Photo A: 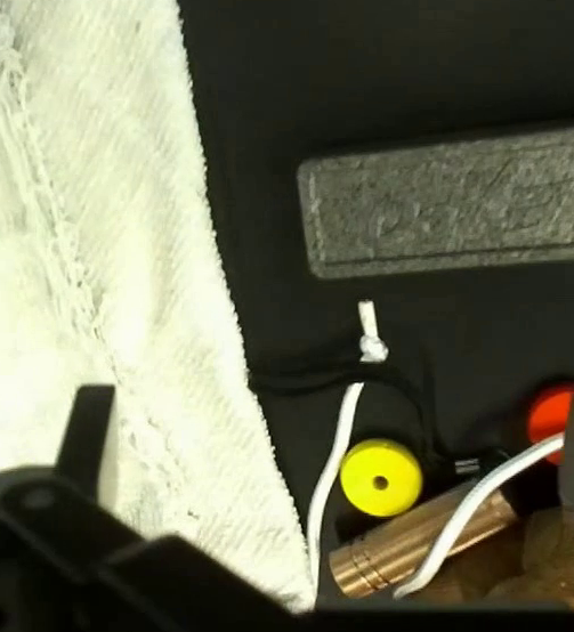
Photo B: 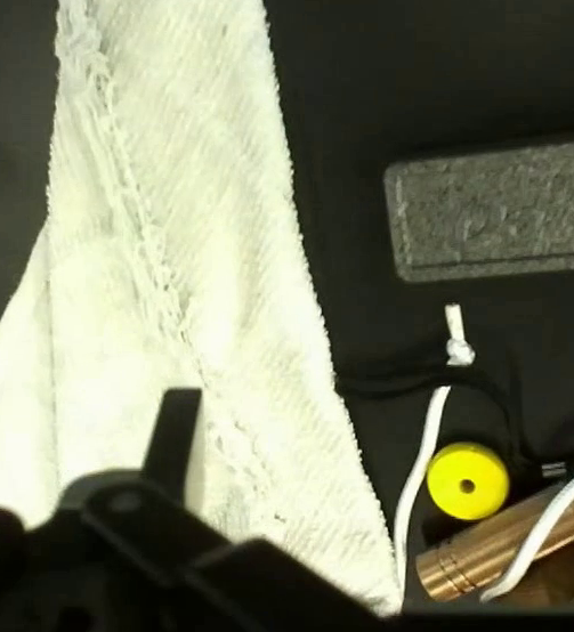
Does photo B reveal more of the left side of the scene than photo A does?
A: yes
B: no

A: yes

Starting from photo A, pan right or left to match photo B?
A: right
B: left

B: left

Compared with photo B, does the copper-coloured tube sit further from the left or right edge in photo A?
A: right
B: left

A: right

